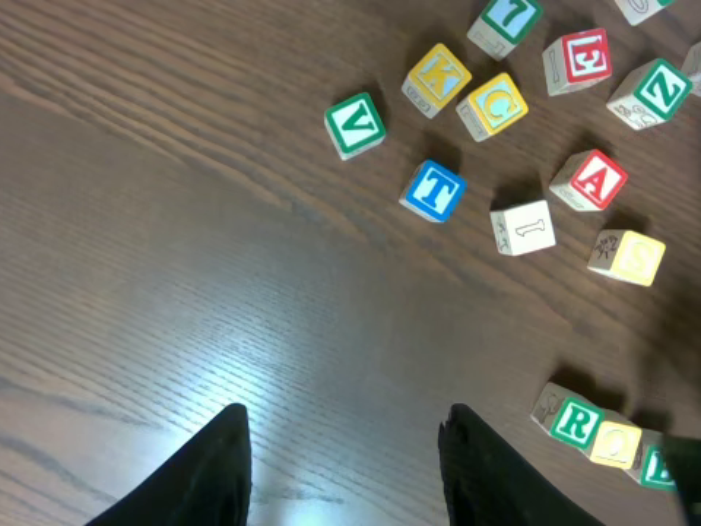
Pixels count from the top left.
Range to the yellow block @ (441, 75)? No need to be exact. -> 29 centimetres.
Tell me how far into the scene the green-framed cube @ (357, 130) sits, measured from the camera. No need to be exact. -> 30 centimetres.
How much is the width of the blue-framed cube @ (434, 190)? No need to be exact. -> 3 centimetres.
